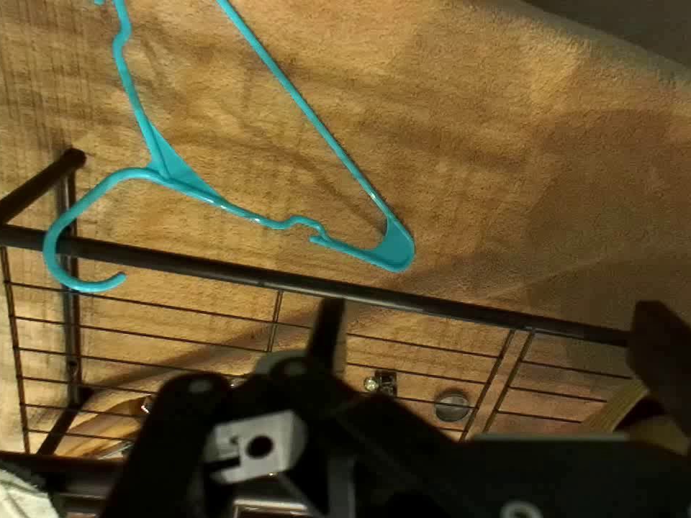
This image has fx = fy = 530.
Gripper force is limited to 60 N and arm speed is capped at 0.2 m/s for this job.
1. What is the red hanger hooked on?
The hanger is turquoise, not red; it's hooked on a dark metal bar.
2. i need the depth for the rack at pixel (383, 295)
Roughly 38.6 cm from the viewpoint.
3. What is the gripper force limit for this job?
60 N
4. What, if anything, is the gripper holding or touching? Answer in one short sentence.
The gripper does not appear to be holding anything.
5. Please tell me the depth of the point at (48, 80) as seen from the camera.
Maybe 45.2 cm.
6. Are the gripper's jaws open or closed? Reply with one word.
Open
